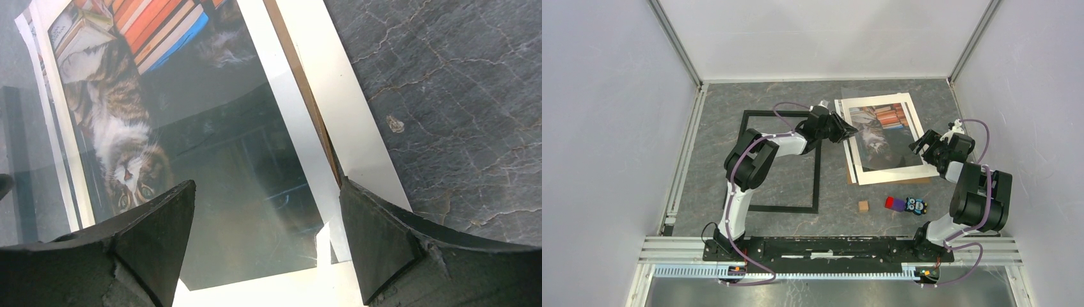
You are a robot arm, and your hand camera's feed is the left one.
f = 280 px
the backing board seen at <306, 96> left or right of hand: right
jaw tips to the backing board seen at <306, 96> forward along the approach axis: 1.9 inches
